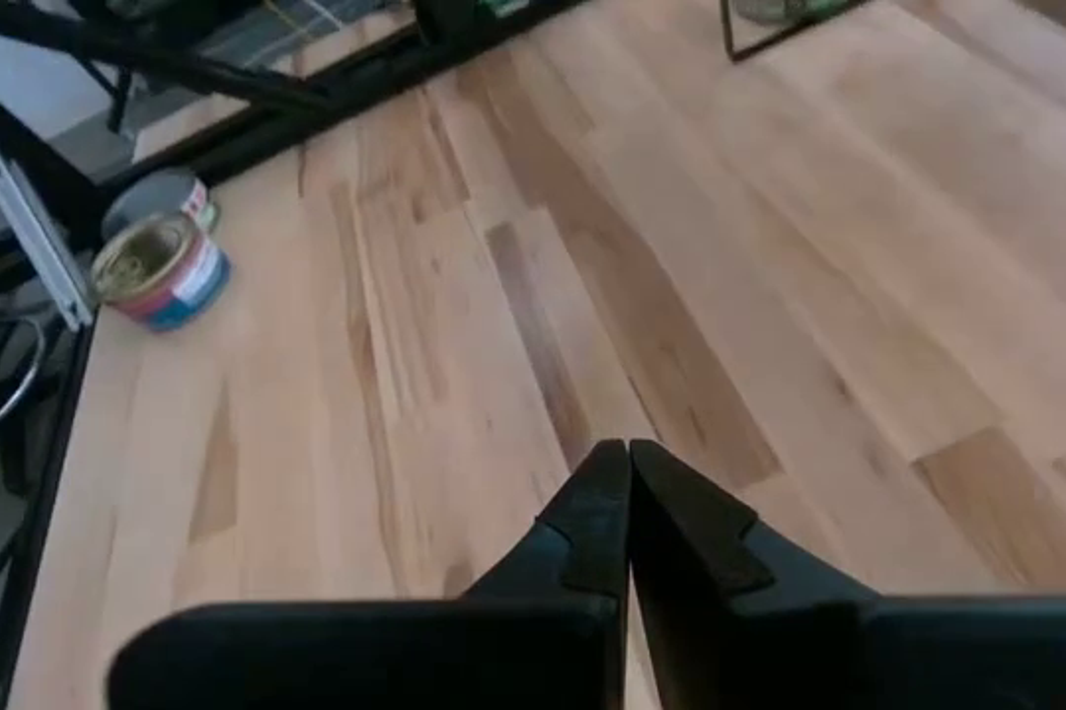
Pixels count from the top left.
Prompt: I want to know how far the blue-and-red labelled tin located at <158, 269> is from the camera. Use a full sentence.
Response: From where the picture was taken, the blue-and-red labelled tin located at <158, 269> is about 18 inches away.

Prompt: More than 2.3 inches wide: is that true of the blue-and-red labelled tin located at <158, 269>? Reply YES or NO.
Response: YES

